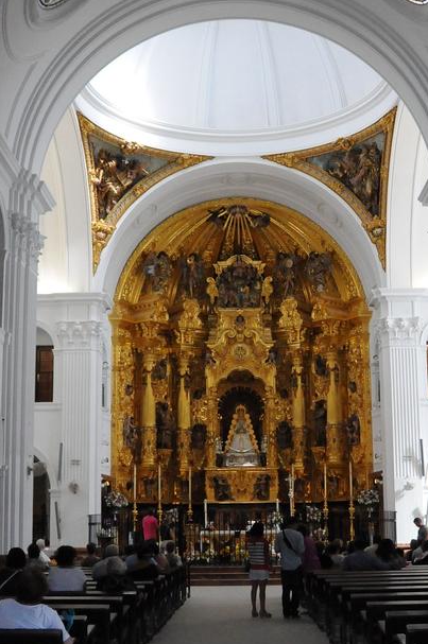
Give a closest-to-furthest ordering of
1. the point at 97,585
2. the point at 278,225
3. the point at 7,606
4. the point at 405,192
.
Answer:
the point at 7,606, the point at 97,585, the point at 405,192, the point at 278,225

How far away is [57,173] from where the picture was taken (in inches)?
1025

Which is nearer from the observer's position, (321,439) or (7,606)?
(7,606)

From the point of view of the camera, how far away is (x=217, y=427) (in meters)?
30.4

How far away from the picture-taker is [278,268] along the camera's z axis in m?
31.1

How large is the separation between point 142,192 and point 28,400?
1061cm

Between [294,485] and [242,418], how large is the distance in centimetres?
265

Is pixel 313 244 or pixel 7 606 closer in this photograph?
pixel 7 606

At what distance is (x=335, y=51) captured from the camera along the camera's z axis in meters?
25.9

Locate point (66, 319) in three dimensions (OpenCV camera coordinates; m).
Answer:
(-3.88, -0.05, 26.73)

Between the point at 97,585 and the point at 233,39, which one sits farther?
the point at 233,39

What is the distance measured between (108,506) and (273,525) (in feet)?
15.1

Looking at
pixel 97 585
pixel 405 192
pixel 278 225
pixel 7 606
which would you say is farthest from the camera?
pixel 278 225

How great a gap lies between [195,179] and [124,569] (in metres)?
17.5

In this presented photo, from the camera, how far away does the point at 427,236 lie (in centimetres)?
2652

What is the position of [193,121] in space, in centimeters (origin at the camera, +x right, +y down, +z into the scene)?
(-53, -534, 2704)

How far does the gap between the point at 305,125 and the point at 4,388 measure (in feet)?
42.1

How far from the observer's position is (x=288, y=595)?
14.3 m

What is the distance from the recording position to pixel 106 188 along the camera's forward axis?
26598 mm

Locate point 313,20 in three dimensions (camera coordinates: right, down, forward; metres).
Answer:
(1.79, -5.40, 18.13)

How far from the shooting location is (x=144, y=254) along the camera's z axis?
29847mm

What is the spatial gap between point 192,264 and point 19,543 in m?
15.5

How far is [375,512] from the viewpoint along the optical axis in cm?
2675
